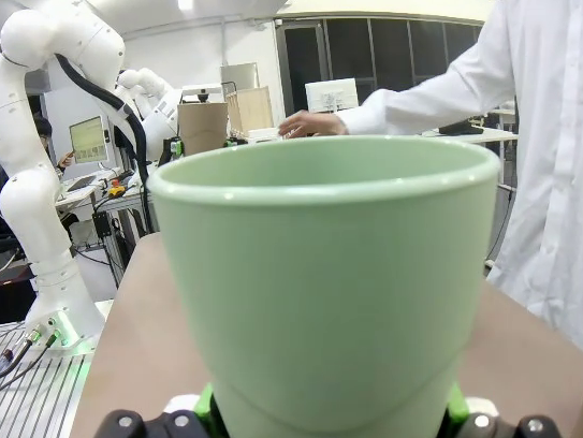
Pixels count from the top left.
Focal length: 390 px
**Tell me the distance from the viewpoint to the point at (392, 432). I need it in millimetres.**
75 mm

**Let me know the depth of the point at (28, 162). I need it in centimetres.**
65.8 cm

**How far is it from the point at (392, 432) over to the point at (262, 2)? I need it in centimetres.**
556.5 cm

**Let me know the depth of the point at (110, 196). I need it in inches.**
87.9 in

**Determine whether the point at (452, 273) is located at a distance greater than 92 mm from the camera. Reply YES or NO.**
NO

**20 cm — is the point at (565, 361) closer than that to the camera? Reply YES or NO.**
NO

